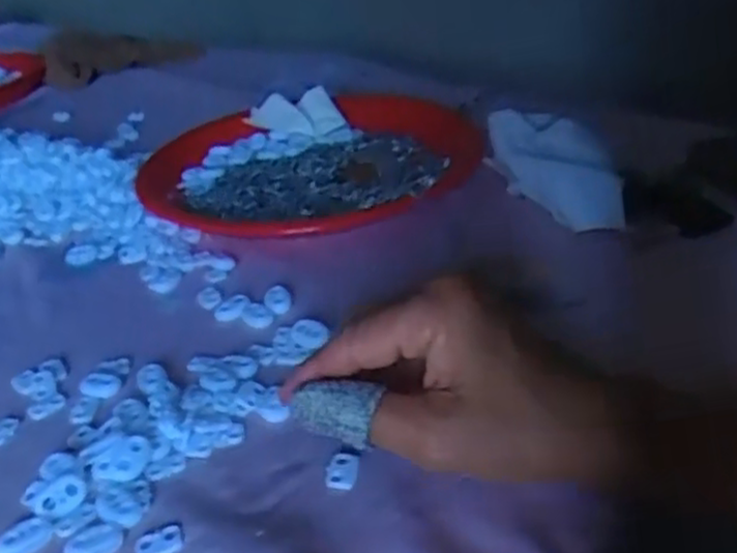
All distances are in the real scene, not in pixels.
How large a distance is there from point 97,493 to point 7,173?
0.369 meters

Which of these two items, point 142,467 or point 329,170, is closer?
point 142,467

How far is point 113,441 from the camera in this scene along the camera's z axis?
1.157ft

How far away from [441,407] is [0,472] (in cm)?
21.1

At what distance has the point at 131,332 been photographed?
441 mm

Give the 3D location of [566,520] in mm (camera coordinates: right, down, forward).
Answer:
(74, 92, 302)

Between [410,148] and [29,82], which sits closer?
[410,148]

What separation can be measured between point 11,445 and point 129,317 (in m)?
0.107

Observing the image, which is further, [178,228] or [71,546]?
[178,228]

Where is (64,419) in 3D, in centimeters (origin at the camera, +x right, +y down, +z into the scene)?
(-15.1, 7.1, 38.7)

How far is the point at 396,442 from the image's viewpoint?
0.984ft

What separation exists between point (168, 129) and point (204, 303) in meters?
0.456

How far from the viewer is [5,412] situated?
0.398m

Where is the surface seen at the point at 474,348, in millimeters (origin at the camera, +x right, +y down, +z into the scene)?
(40, 27, 299)

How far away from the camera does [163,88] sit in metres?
0.891

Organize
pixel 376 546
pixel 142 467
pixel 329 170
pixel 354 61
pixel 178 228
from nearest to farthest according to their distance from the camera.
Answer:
pixel 376 546 < pixel 142 467 < pixel 178 228 < pixel 329 170 < pixel 354 61

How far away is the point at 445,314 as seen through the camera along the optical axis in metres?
0.300

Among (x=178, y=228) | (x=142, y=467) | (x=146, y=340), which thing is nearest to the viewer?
(x=142, y=467)

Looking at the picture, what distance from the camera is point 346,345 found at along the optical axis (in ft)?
1.033

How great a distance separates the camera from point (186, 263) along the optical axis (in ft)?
1.676

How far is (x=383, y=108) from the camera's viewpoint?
0.684m

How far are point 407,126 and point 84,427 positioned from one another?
0.393 m

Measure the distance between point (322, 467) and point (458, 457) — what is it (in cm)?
7.3
